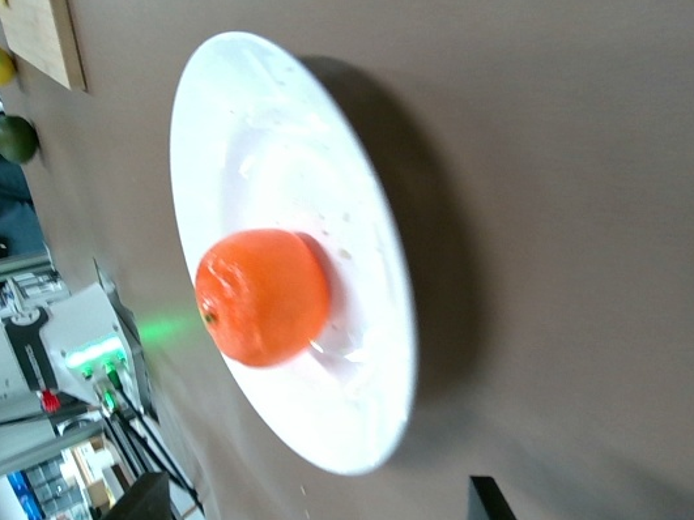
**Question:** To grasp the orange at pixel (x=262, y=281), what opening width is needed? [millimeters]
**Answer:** About 68mm across.

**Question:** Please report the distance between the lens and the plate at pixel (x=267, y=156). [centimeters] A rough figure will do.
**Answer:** I'd estimate 27cm.

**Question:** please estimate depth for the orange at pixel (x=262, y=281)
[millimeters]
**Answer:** Estimated at 241mm.

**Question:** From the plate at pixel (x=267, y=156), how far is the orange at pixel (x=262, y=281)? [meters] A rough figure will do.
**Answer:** About 0.08m apart.

